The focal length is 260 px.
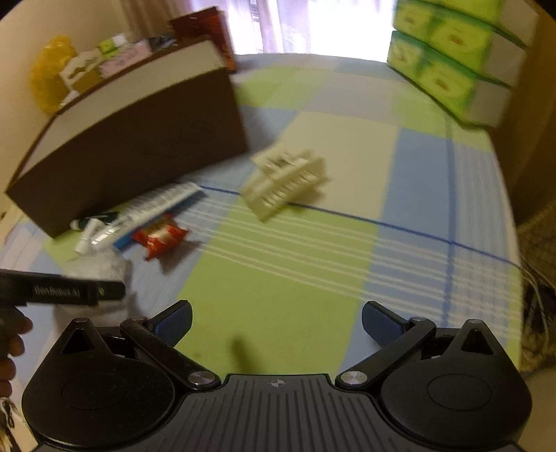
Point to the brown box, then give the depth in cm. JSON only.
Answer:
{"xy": [128, 139], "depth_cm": 23.2}

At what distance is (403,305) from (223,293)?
14.7 cm

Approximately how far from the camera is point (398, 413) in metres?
0.04

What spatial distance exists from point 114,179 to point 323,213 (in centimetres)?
24.8

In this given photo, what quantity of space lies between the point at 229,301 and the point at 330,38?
1.43m

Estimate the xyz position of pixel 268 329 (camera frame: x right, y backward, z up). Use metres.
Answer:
(-0.007, -0.189, -0.069)

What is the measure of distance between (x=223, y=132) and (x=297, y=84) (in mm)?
221

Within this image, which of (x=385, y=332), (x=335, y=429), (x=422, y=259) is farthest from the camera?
(x=422, y=259)

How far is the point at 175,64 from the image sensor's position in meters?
0.36

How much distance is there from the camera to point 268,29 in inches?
42.95

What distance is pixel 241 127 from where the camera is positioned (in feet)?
0.90

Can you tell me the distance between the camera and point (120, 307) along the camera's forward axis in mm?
214

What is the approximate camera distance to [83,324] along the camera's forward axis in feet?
0.23

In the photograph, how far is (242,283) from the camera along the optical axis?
8.44 inches

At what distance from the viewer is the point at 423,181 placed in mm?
244

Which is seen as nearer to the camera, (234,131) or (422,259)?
(422,259)

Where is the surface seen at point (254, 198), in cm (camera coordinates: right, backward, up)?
(-2.0, -23.1, 3.7)

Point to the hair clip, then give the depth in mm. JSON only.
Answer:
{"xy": [286, 182], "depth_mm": 233}

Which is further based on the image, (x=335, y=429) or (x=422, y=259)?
(x=422, y=259)
